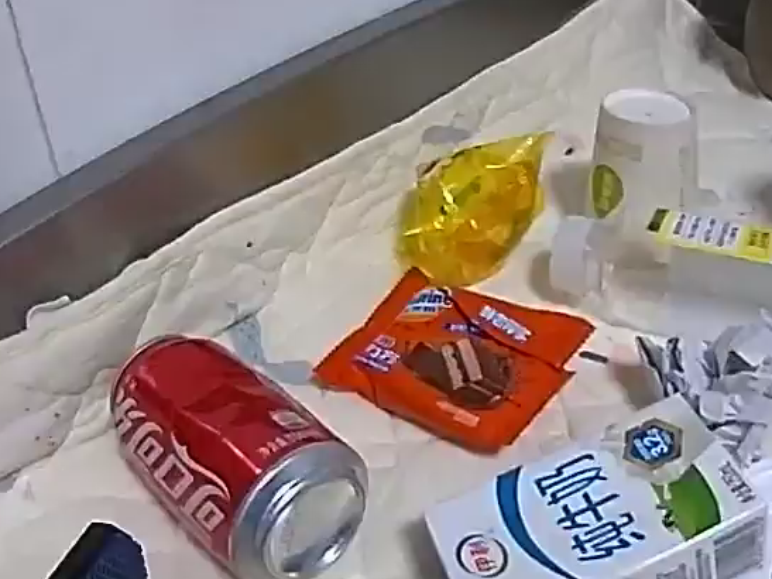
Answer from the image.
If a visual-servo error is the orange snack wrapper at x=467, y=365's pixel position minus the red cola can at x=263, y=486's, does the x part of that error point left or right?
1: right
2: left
1
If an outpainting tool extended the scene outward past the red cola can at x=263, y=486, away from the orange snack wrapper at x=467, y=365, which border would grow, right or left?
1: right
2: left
2
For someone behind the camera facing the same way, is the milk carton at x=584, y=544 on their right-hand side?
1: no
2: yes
2
